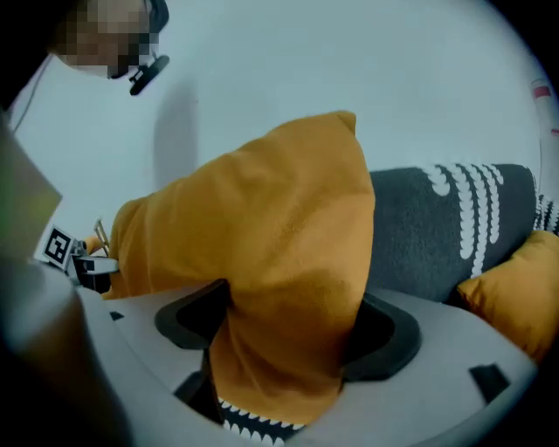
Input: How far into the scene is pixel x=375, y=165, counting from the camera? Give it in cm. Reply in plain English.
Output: Pixel x=375, y=165 has a depth from the camera of 18 cm.
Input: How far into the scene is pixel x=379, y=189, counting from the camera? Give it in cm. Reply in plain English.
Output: Pixel x=379, y=189 has a depth from the camera of 16 cm.
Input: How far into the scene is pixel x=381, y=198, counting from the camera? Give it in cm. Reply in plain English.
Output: Pixel x=381, y=198 has a depth from the camera of 16 cm.
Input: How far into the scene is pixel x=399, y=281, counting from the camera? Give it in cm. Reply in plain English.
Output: Pixel x=399, y=281 has a depth from the camera of 15 cm.
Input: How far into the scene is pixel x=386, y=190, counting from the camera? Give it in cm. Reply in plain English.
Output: Pixel x=386, y=190 has a depth from the camera of 16 cm.
